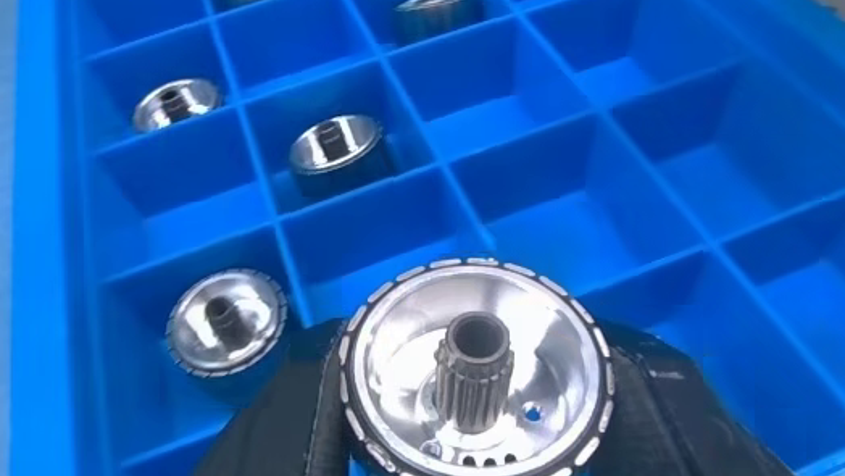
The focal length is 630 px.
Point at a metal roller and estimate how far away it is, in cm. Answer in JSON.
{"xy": [478, 384], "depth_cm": 8.1}
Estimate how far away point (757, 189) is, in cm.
19.5
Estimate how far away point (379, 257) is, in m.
0.203
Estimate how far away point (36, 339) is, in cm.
14.5
